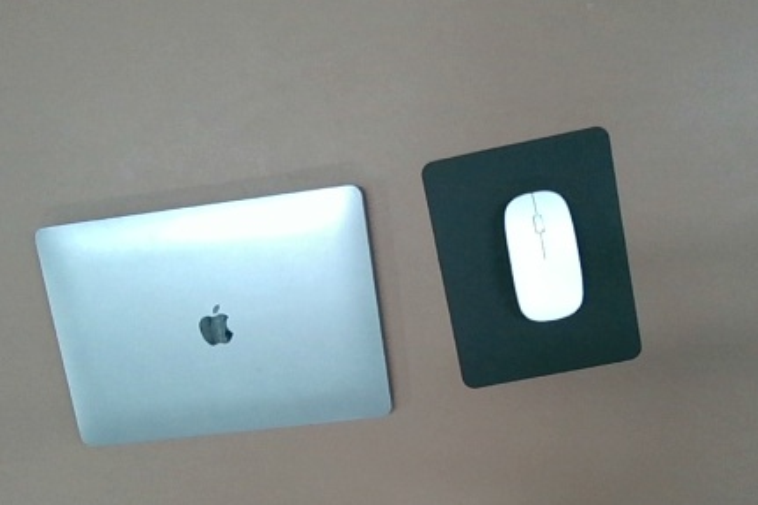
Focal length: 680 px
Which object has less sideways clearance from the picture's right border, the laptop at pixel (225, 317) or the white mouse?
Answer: the white mouse
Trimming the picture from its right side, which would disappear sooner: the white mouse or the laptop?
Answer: the white mouse
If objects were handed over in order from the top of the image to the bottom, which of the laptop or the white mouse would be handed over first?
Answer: the white mouse
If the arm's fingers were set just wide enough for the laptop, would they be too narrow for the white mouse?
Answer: no
